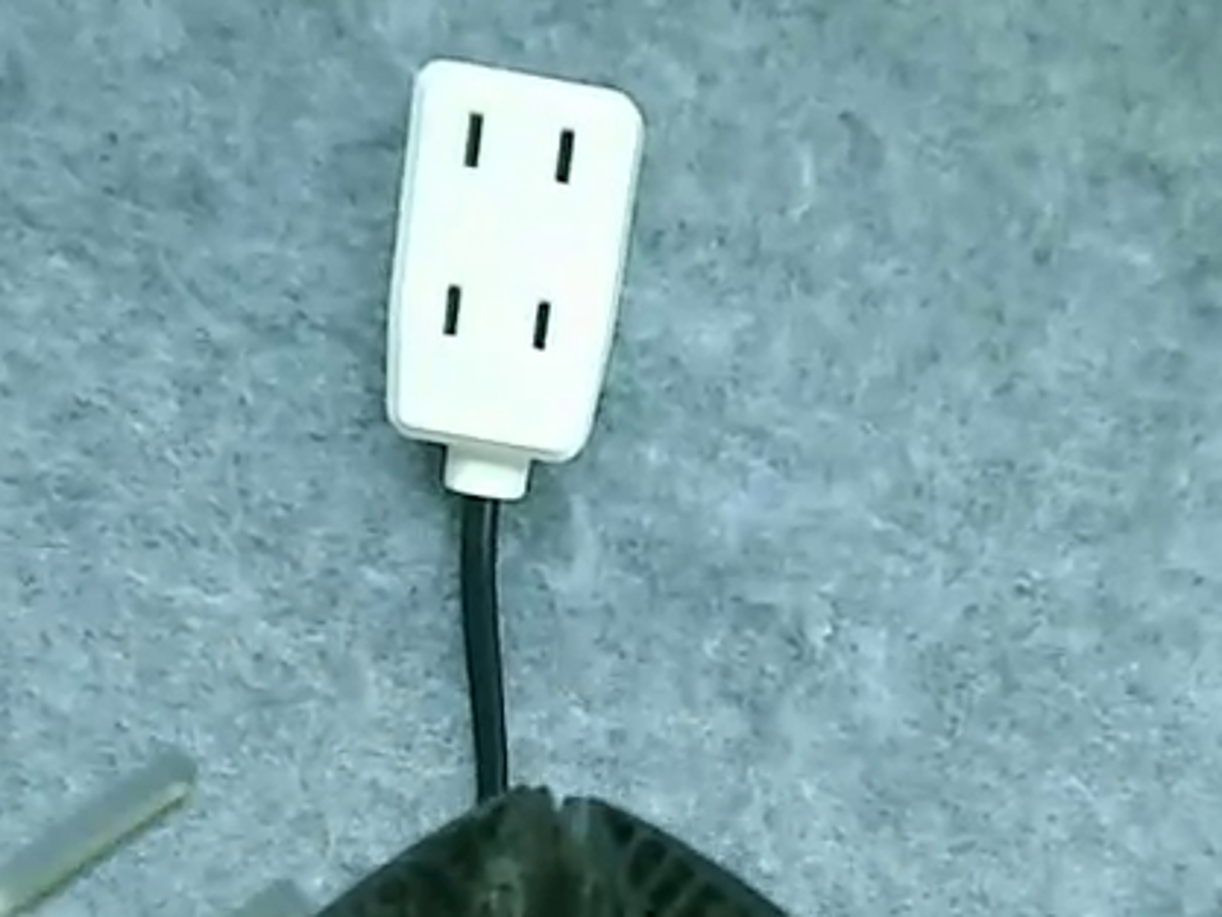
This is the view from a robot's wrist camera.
- the outlet socket @ (520,262) real width (cm): 3.1
- the outlet socket @ (520,262) depth value (cm): 17.7
- the outlet socket @ (520,262) span (cm): 5.8
- distance from camera to the grey carpeted worktop @ (1091,411) (cm): 19.8
